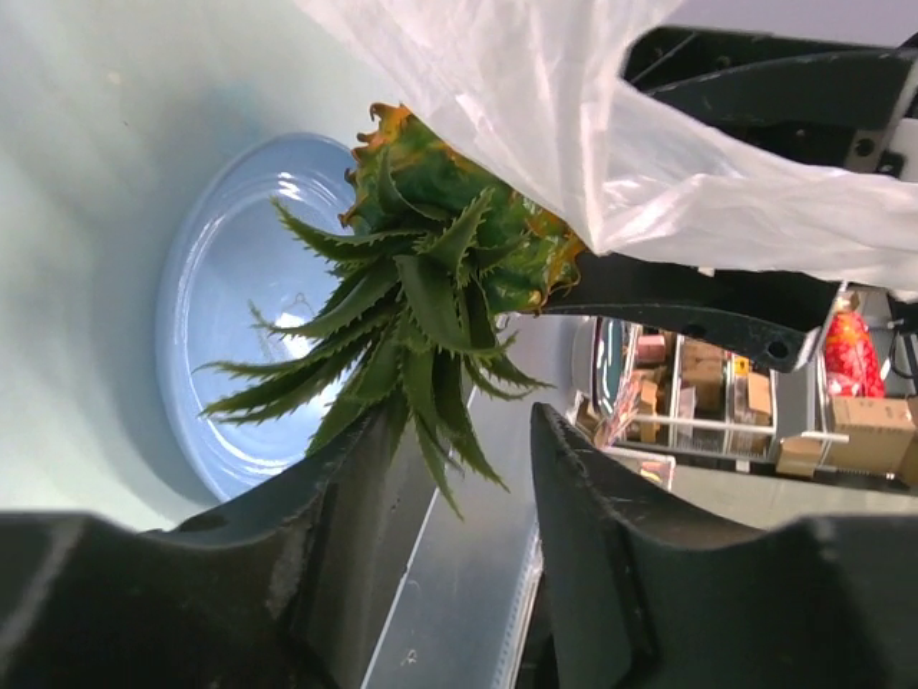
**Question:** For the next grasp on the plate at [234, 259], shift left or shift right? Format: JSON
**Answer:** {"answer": "left"}

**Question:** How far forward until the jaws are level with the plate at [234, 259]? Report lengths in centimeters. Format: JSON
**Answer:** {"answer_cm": 11.2}

